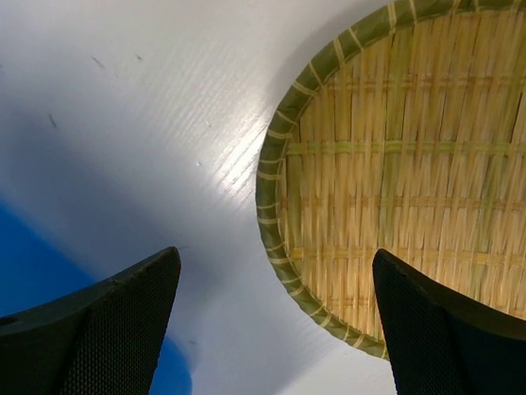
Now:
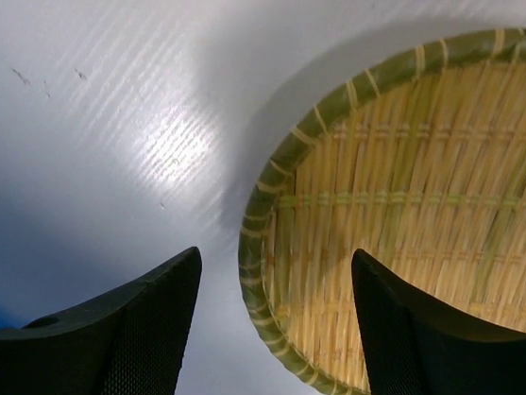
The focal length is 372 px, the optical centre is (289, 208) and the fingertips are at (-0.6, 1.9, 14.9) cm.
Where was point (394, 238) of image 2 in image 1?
[394, 186]
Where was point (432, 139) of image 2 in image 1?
[417, 88]
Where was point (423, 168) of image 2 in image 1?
[413, 117]
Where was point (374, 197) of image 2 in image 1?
[371, 146]
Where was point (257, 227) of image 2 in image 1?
[270, 171]
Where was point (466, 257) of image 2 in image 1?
[467, 205]
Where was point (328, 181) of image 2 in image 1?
[328, 131]
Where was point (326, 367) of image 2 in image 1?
[339, 311]
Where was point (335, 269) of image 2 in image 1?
[343, 216]
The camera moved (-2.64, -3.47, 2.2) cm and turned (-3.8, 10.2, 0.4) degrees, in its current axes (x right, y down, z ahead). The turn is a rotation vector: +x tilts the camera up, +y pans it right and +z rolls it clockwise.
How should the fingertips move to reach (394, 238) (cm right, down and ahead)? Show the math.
Match in image 1: (394, 186)
Lens distortion: small
Corrected for the turn = (394, 186) rotated by (3.8, -10.2, -0.4) degrees = (325, 162)
Disparity in y = 162 − 238 = -76 px
Pixels from centre = 162 − 208 = -46 px
Depth = (focal length × move down − pixels from centre × move ahead) / disparity = (372 × (-3.47) − (-46) × 2.2) / (-76) = (-1290.84 − (-101.2)) / (-76) = -1189.64 / (-76) = 15.7 cm
Right of the camera = (x − centre x) × depth / focal length = (394 − 289) × 15.7 / 372 = 4.4 cm
Down from the camera = (y − centre y) × depth / focal length = (238 − 208) × 15.7 / 372 = 1.3 cm
Offset = (right, down, depth) − fingertips = (4.4, 1.3, 15.7) − (-0.6, 1.9, 14.9) = (5.0, -0.6, 0.8) cm
Is that point where the fingertips would close? maybe
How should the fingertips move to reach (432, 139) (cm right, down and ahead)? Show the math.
Match in image 1: (417, 88)
Lens distortion: small
Corrected for the turn = (417, 88) rotated by (3.8, -10.2, -0.4) degrees = (348, 65)
Disparity in x = 348 − 432 = -84 px
Pixels from centre = 348 − 289 = 59 px
Depth = (focal length × move right − pixels from centre × move ahead) / disparity = (372 × (-2.64) − 59 × 2.2) / (-84) = (-982.08 − 129.8) / (-84) = -1111.88 / (-84) = 13.2 cm
Right of the camera = (x − centre x) × depth / focal length = (432 − 289) × 13.2 / 372 = 5.1 cm
Down from the camera = (y − centre y) × depth / focal length = (139 − 208) × 13.2 / 372 = -2.4 cm
Offset = (right, down, depth) − fingertips = (5.1, -2.4, 13.2) − (-0.6, 1.9, 14.9) = (5.7, -4.3, -1.7) cm
Is that point where the fingertips would close? no
